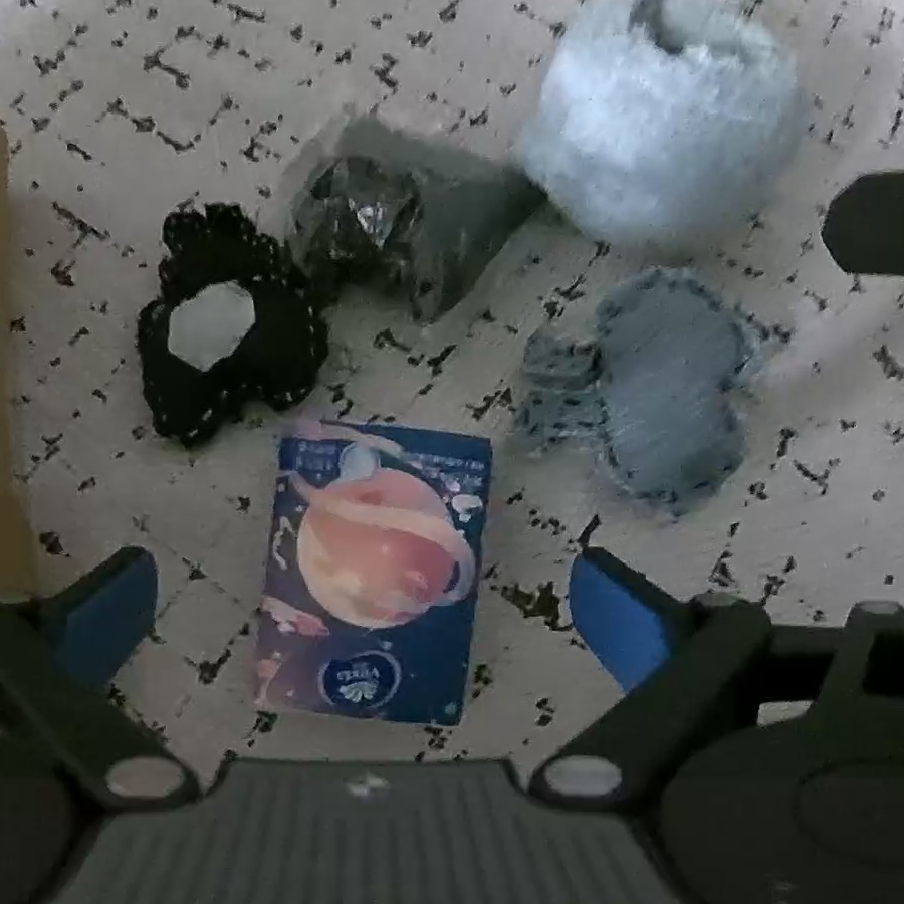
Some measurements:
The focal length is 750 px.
The gripper is over the black scrunchie and must go to the fluffy pale blue ball. Which way across the image should it move, left or right?

Right

If a pointer landed on the black scrunchie when it was meant for the fluffy pale blue ball, which direction would correct it, right or left?

Right

If you pan a magnifier downward starting at the photo's top edge, which of the fluffy pale blue ball or the black scrunchie does it pass over first?

The fluffy pale blue ball

